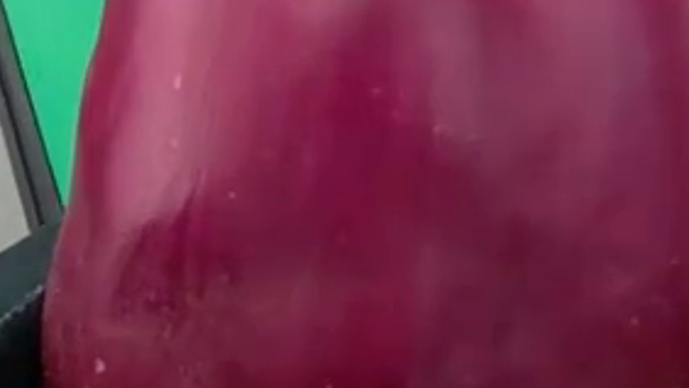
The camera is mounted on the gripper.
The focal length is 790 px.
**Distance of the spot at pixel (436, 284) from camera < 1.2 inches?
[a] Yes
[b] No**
b

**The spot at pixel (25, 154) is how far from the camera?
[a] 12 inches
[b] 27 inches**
a

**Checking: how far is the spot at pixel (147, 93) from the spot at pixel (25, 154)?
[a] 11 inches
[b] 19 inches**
a

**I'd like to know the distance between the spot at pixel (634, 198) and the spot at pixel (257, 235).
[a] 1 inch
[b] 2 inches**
a

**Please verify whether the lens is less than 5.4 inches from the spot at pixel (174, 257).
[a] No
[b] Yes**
b

